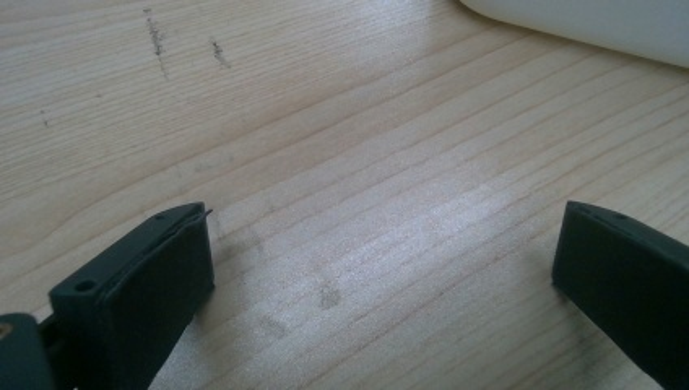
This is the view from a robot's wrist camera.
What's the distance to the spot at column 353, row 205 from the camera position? ~10.8 cm
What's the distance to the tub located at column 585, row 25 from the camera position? ~14.1 cm
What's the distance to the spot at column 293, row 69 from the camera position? ~13.2 cm
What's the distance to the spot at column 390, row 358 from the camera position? ~9.0 cm
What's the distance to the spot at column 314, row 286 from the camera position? ~9.8 cm
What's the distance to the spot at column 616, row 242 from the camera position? ~6.5 cm
